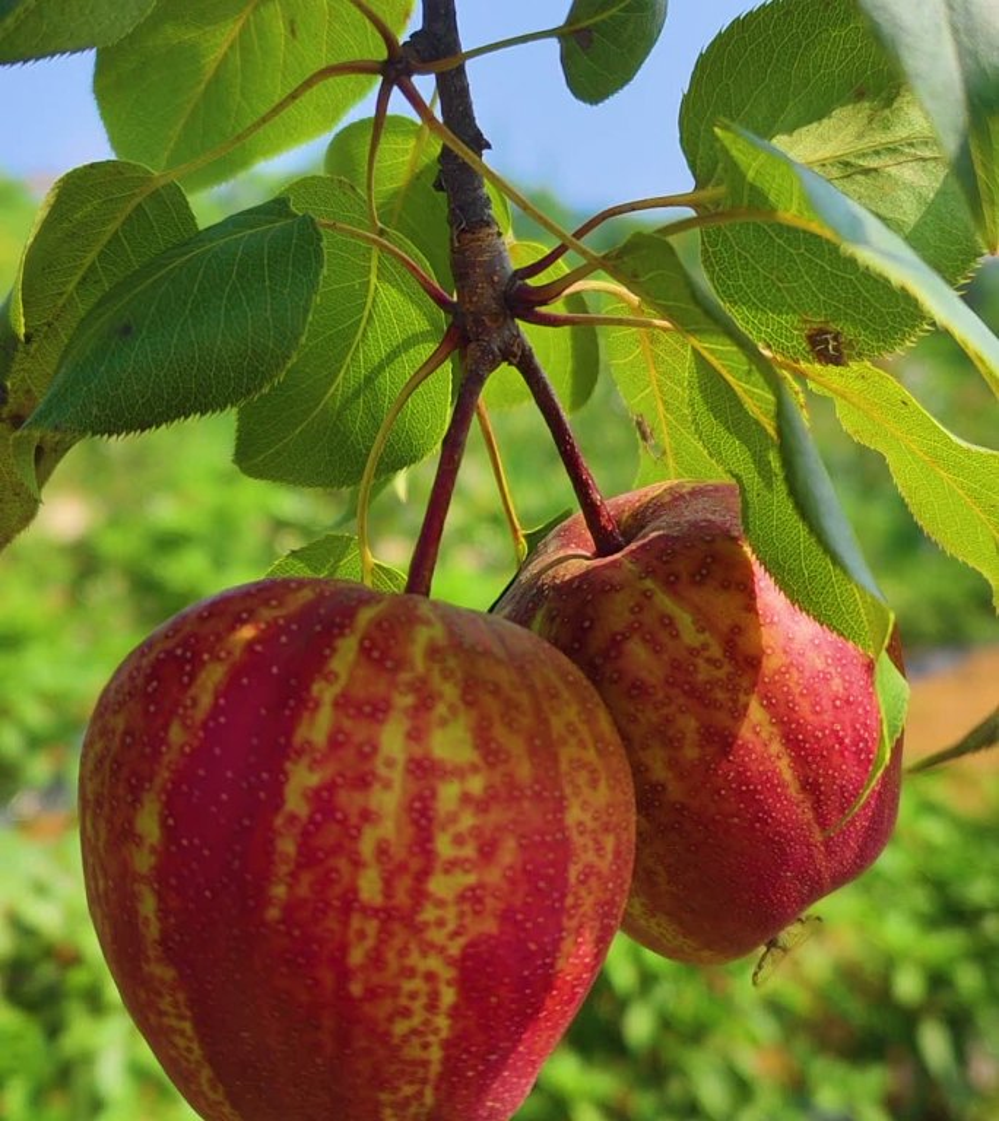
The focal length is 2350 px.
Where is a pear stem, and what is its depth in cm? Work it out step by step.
Pixel: (447, 472)
Opposite edges: (415, 594), (473, 343)
Apparent size = √((473 − 415)² + (594 − 343)²) = 258 px
Real size ≈ 4.1 cm
Depth = focal length × real size / apparent size = 2350 × 4.1 / 258 = 37.3 cm
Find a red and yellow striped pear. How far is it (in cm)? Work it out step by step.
Pixel: (716, 718)
Opposite edges: (624, 495), (795, 915)
Apparent size = √((795 − 624)² + (915 − 495)²) = 453 px
Real size ≈ 7.4 cm
Depth = focal length × real size / apparent size = 2350 × 7.4 / 453 = 38.4 cm
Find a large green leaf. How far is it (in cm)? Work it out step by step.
Pixel: (761, 447)
Opposite edges: (641, 234), (872, 651)
Apparent size = √((872 − 641)² + (651 − 234)²) = 477 px
Real size ≈ 7.3 cm
Depth = focal length × real size / apparent size = 2350 × 7.3 / 477 = 36.0 cm
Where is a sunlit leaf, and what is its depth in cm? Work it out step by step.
Pixel: (348, 362)
Opposite edges: (324, 485), (362, 199)
Apparent size = √((362 − 324)² + (485 − 199)²) = 289 px
Real size ≈ 5.2 cm
Depth = focal length × real size / apparent size = 2350 × 5.2 / 289 = 42.3 cm
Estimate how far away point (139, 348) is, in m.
0.354
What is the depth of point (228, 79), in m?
0.456
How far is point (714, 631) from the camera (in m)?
0.379
